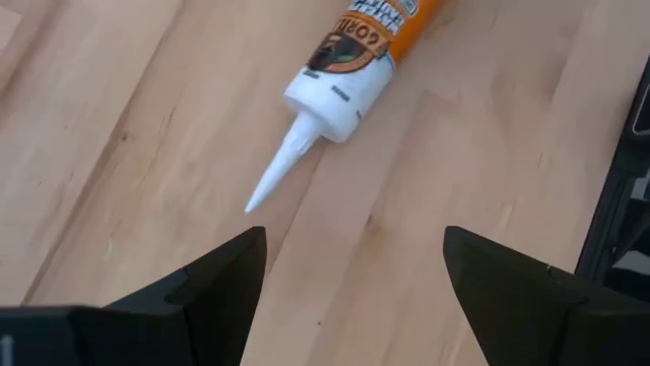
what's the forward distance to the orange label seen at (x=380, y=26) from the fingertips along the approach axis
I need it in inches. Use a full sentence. The forward distance from the fingertips along the gripper's pointing direction to the orange label seen at (x=380, y=26) is 4.6 in.
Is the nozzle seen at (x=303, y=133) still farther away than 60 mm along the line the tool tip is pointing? yes
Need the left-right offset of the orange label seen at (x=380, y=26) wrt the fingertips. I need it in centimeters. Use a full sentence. The lateral shift required before the jaws line up with the orange label seen at (x=380, y=26) is 2.1 cm to the right.
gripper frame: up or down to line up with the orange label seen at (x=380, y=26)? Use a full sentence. To aim directly at the orange label seen at (x=380, y=26), the end effector must shift, in its own frame, up.
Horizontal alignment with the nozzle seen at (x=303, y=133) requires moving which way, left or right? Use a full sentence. The lateral correction needed for the nozzle seen at (x=303, y=133) is to the left.
